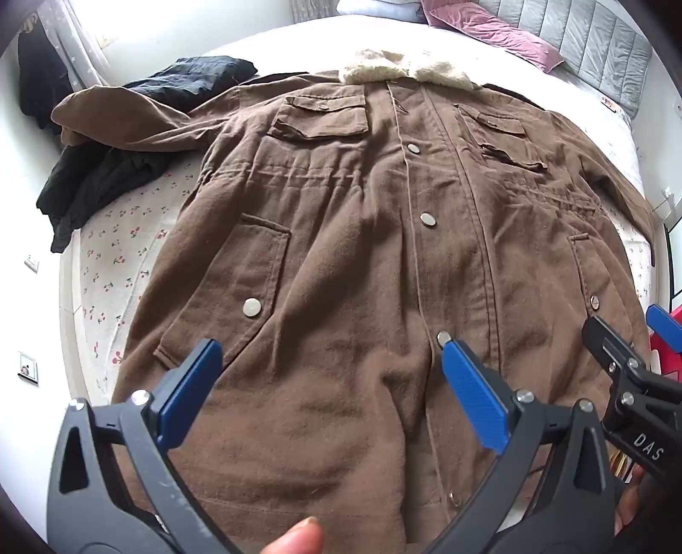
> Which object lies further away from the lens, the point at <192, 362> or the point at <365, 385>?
the point at <365, 385>
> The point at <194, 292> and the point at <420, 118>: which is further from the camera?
the point at <420, 118>
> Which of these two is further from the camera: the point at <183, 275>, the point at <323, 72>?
the point at <323, 72>
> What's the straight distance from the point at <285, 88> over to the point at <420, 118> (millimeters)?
approximately 243 millimeters
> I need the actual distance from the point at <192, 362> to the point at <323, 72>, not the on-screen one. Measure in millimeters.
approximately 529 millimeters
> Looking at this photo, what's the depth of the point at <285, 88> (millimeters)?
approximately 381 millimeters
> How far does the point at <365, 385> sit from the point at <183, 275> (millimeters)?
approximately 167 millimeters
